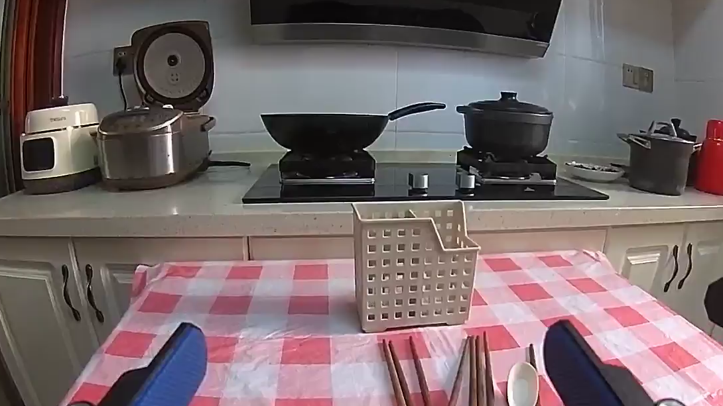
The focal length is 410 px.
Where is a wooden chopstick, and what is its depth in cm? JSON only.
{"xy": [423, 387], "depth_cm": 39.0}
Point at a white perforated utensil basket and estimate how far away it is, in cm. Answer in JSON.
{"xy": [416, 255], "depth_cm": 47.9}
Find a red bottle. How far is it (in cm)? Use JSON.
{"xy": [718, 169], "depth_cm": 96.2}
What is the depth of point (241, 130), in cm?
121.5
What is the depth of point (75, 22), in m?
1.029
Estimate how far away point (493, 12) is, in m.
1.070
